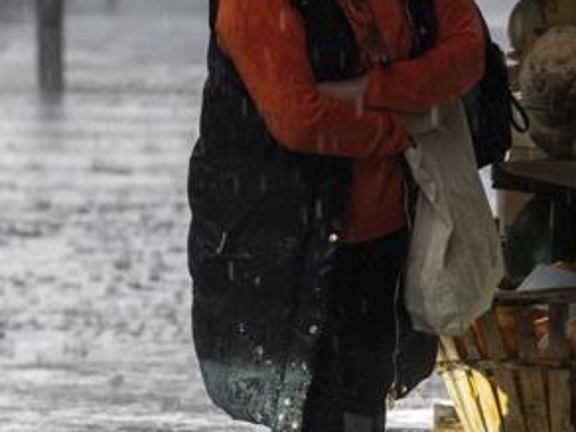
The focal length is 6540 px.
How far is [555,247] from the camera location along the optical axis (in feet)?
47.4

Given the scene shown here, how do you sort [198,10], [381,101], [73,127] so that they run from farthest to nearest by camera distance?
1. [198,10]
2. [73,127]
3. [381,101]

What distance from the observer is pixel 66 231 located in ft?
78.8

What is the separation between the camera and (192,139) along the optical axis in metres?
29.4

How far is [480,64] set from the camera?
11220 mm

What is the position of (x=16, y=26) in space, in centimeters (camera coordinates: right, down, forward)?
(-168, -117, 4041)

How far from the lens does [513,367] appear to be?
11.6m

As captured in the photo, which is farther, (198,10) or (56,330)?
(198,10)

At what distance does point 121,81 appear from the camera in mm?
34647

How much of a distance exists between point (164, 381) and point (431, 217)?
704cm

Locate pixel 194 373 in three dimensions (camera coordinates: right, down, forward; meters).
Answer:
(-0.26, 0.45, 18.50)

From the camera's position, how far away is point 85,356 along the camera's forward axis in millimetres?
19084

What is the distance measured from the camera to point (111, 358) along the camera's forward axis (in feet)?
62.5

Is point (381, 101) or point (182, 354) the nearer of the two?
point (381, 101)

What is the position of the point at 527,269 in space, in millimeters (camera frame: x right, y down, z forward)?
(532, 118, 14564)

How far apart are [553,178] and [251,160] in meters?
0.75

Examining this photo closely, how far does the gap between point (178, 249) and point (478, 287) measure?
12270 mm

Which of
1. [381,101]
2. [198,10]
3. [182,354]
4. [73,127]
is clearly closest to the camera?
[381,101]

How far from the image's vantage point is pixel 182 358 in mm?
19031

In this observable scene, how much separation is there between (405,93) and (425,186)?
0.72ft

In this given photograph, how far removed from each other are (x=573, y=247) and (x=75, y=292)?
23.8 feet

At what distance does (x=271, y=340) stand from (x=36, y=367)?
7.56m
